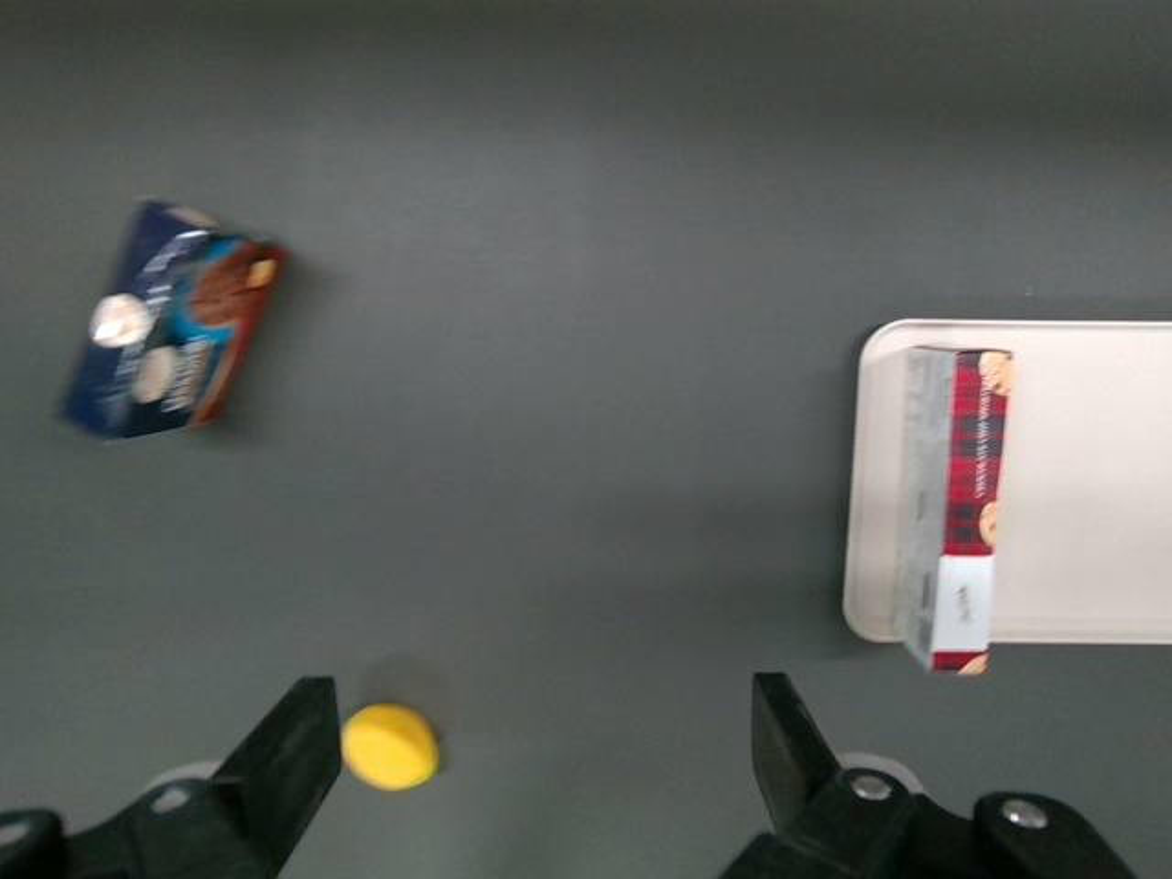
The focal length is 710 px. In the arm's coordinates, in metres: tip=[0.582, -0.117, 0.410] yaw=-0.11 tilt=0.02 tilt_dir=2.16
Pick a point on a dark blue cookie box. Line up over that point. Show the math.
Dark blue cookie box: at (171, 317)
Spot straight below the gripper: (580, 439)
Offset right in the image ≈ -0.278 m
Offset up in the image ≈ 0.098 m
Image right, in the arm's axes = (cos(yaw), sin(yaw)) = (cos(-0.11), sin(-0.11)) = (0.994, -0.110)
Image up, in the arm's axes = (-sin(yaw), cos(yaw)) = (0.110, 0.994)
Move = offset right · image right + offset up · image up = -0.278 · (0.994, -0.110) + 0.098 · (0.110, 0.994) = (-0.266, 0.128) m
Target = tip + move = (0.582, -0.117) + (-0.266, 0.128) = (0.316, 0.011) m
Distance to move = √((-0.266)² + 0.128²) = 0.295 m
Lined up already (within 0.02 m)? 0.295 ≥ 0.02, so no
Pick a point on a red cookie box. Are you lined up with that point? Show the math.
Red cookie box: at (962, 504)
Spot straight below the gripper: (580, 439)
Offset right in the image ≈ 0.258 m
Offset up in the image ≈ -0.035 m
Image right, in the arm's axes = (cos(yaw), sin(yaw)) = (cos(-0.11), sin(-0.11)) = (0.994, -0.110)
Image up, in the arm's axes = (-sin(yaw), cos(yaw)) = (0.110, 0.994)
Move = offset right · image right + offset up · image up = 0.258 · (0.994, -0.110) + (-0.035) · (0.110, 0.994) = (0.253, -0.063) m
Target = tip + move = (0.582, -0.117) + (0.253, -0.063) = (0.835, -0.180) m
Distance to move = √(0.253² + (-0.063)²) = 0.261 m
Lined up (within 0.02 m)? 0.261 ≥ 0.02, so no
